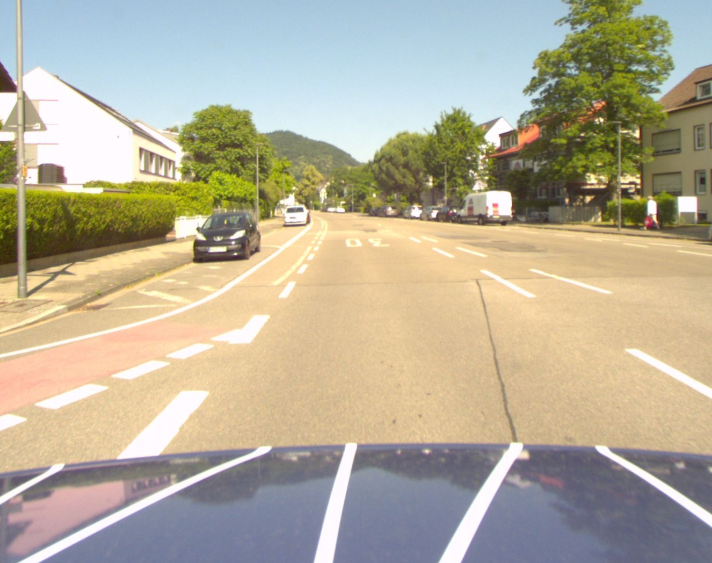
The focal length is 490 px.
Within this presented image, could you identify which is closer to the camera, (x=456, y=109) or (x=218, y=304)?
(x=218, y=304)

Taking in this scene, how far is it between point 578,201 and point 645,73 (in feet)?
45.3

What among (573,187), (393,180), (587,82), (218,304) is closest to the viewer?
(218,304)

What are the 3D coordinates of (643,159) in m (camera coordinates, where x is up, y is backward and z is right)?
(7.89, -30.83, 18.55)

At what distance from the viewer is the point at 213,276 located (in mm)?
12328

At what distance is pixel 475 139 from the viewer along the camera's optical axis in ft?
165

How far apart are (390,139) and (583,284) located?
2557 inches

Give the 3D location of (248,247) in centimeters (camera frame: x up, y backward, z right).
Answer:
(108, -1495, -329)

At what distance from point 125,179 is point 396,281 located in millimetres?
27345

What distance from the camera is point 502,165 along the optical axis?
5447 centimetres

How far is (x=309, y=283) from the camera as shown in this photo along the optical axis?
1067 cm

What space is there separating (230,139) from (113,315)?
3855 cm

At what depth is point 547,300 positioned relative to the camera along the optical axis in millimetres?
8483

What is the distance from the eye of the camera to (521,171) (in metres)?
42.6

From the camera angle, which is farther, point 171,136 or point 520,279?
point 171,136

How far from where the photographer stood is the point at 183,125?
44.2m

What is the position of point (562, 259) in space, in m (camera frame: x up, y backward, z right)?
(0.70, -14.31, 5.99)

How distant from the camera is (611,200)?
34.8 metres

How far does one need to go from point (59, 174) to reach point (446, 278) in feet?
96.1

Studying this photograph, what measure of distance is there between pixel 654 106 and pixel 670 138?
4.86 m

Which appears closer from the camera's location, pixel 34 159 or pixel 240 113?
pixel 34 159

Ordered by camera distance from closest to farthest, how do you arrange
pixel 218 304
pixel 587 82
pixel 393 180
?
pixel 218 304 < pixel 587 82 < pixel 393 180

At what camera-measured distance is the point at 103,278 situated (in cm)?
1182
